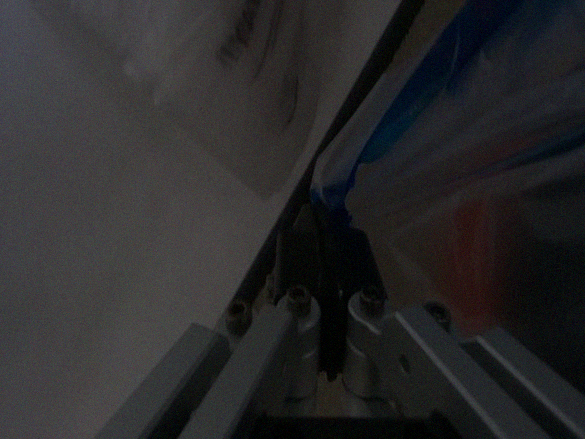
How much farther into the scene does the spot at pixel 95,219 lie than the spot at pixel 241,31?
~4.8cm
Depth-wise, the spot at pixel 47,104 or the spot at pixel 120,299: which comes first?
The spot at pixel 47,104
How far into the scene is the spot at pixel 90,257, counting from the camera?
~27.8cm
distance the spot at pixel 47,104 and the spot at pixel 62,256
~10.4cm
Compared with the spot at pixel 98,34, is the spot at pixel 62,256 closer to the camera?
No
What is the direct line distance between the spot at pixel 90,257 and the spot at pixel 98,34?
~16.1cm
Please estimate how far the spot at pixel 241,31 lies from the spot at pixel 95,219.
~18.2cm
